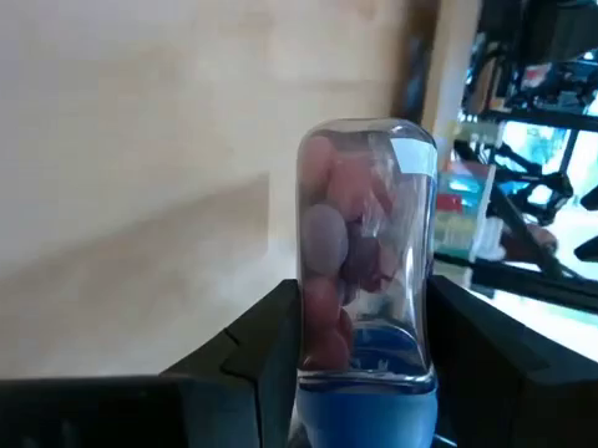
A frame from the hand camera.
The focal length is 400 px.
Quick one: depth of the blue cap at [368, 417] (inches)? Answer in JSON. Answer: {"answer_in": 3.4}
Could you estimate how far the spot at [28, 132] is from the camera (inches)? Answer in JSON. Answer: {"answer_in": 4.0}
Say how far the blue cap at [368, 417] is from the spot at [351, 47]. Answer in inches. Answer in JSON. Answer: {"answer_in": 9.8}
